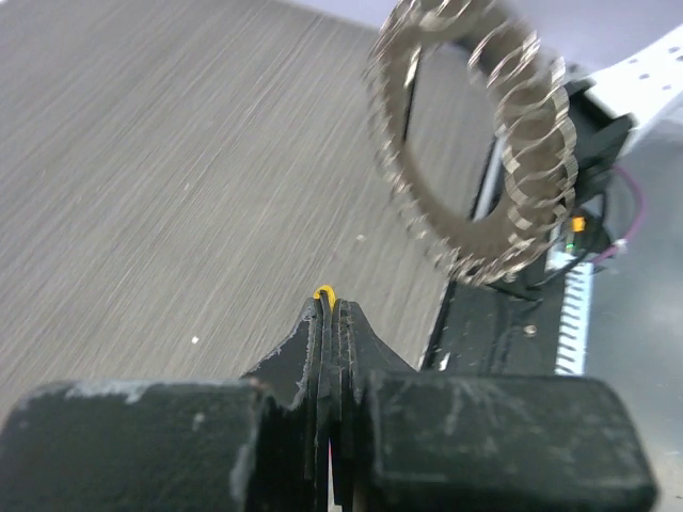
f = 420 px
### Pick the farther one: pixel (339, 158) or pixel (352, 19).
From the camera's viewpoint, the farther of pixel (339, 158) and pixel (352, 19) is pixel (352, 19).

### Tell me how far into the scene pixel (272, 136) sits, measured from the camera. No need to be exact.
Pixel (272, 136) appears at a camera distance of 49cm.

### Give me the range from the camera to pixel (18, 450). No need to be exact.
In camera coordinates, pixel (18, 450) has a depth of 3cm.

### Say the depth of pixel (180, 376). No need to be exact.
Pixel (180, 376) has a depth from the camera of 35cm.

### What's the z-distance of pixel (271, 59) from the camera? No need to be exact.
The camera is separated from pixel (271, 59) by 56cm.

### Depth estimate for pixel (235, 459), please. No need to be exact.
The image puts pixel (235, 459) at a depth of 3cm.

